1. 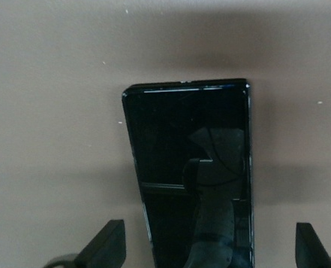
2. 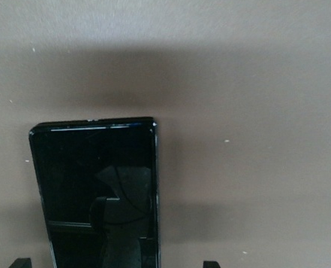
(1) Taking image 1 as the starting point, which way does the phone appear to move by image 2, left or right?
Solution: Left
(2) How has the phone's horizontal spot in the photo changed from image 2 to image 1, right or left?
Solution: Right
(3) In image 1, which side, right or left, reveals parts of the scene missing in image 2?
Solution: Left
